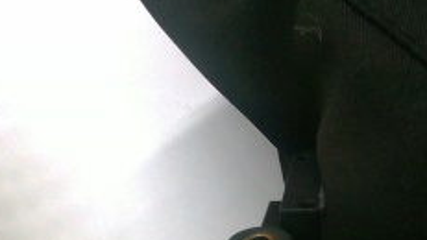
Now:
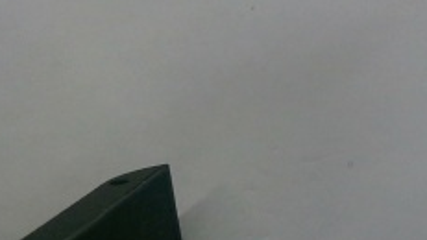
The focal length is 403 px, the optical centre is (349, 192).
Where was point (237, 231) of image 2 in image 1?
out of view
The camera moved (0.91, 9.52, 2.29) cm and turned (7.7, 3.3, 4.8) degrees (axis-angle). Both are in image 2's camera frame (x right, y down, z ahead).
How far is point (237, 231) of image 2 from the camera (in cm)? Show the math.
In image 1: out of view, so can't triangulate
Depth by eye: about 9.8 cm
